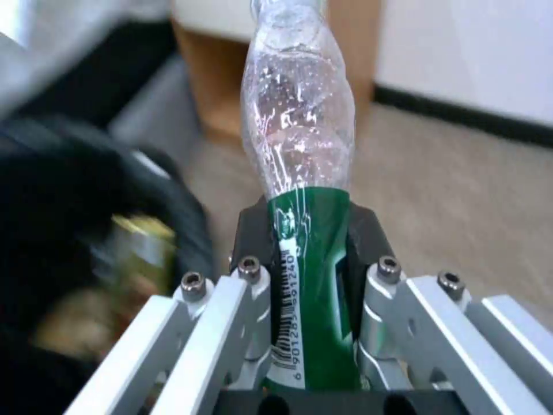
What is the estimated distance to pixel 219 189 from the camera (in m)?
0.76

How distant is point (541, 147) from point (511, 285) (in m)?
0.33

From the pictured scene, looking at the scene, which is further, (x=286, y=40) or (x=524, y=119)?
(x=524, y=119)

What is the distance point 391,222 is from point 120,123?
2.122 ft

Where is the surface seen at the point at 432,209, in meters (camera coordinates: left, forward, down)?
(-0.364, 0.653, 0.002)

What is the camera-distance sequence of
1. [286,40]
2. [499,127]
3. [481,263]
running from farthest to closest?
1. [499,127]
2. [481,263]
3. [286,40]

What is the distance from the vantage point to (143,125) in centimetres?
65.9

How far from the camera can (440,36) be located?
26.65 inches

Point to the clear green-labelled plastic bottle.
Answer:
(299, 151)

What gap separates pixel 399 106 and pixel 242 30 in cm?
50.2

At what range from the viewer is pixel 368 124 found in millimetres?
830

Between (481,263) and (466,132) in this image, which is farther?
(466,132)

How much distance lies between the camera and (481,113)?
71.4cm

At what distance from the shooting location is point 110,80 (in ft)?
1.99

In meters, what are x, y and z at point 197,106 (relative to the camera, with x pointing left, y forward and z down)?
(0.218, 0.772, -0.210)

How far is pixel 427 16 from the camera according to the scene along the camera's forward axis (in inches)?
26.42

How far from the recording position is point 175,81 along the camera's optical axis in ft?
2.39

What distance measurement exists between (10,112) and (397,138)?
2.798ft
